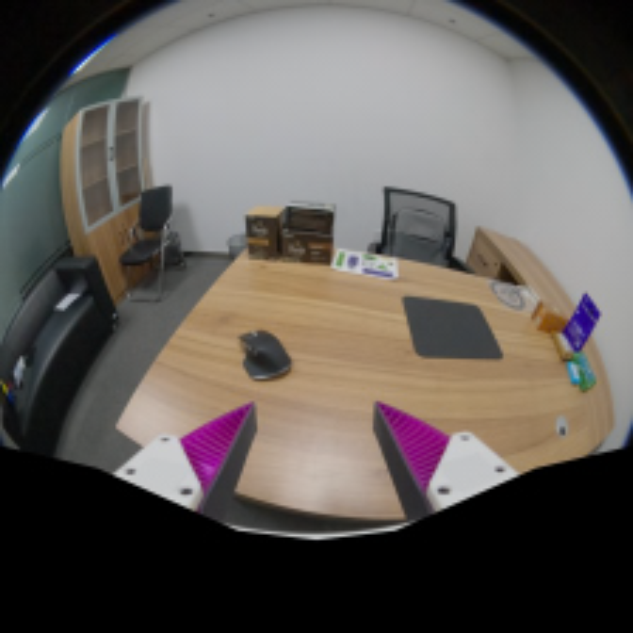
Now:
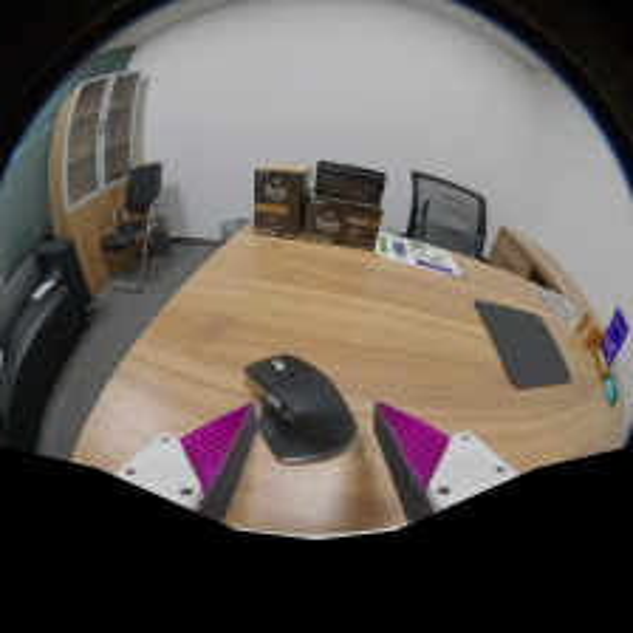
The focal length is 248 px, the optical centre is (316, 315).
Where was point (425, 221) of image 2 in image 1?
[394, 232]
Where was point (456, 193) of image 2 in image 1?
[426, 203]
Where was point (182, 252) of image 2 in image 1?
[194, 265]
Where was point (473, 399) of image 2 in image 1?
[375, 359]
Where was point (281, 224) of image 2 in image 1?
[266, 251]
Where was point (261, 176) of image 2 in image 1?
[249, 220]
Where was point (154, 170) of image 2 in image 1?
[164, 193]
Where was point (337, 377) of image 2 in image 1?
[288, 342]
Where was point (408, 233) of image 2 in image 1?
[381, 243]
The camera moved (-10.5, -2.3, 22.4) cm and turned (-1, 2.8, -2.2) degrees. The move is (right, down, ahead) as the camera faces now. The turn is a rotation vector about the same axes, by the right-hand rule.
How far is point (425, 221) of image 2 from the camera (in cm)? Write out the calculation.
In image 1: (394, 232)
Lens distortion: too large to triangulate
Estimated depth ≈ 86.0 cm
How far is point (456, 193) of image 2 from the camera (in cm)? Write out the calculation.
In image 1: (426, 203)
Lens distortion: too large to triangulate
Estimated depth ≈ 91.5 cm
